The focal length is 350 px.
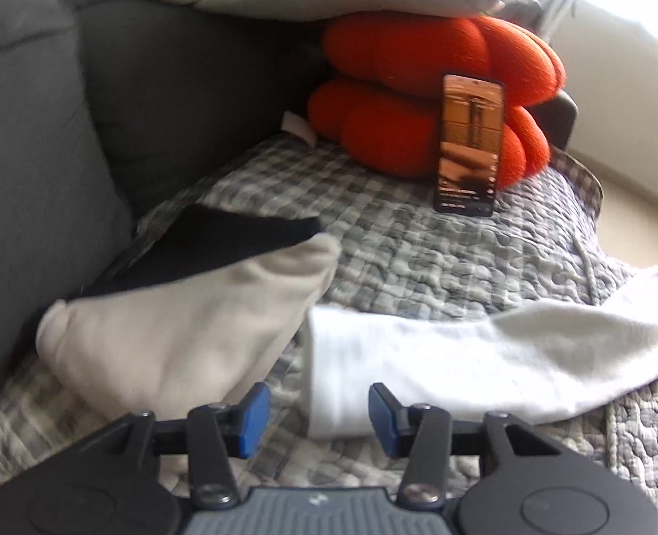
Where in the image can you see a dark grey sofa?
(14,139)

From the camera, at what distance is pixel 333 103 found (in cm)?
44.7

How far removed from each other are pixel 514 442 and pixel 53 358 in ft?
0.842

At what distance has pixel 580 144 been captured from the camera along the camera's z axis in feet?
5.448

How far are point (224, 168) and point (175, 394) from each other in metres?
0.346

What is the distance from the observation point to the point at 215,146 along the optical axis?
420mm

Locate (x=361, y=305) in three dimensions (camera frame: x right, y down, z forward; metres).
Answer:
(0.025, 0.029, 0.272)

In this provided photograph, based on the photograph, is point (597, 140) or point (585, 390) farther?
point (597, 140)

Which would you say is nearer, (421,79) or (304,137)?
(421,79)

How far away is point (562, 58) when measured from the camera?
1.424 meters

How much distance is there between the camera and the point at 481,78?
0.324m

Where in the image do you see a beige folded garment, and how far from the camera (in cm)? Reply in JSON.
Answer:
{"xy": [170, 323], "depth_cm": 19.4}

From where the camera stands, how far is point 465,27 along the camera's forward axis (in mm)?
321

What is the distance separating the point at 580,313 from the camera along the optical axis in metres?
0.227

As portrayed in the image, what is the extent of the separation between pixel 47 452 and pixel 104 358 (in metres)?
0.091

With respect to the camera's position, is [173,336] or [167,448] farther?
[173,336]

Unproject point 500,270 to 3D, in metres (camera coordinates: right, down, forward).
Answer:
(0.162, -0.001, 0.307)

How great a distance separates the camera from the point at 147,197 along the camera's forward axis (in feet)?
1.234

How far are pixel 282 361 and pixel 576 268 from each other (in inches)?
12.10
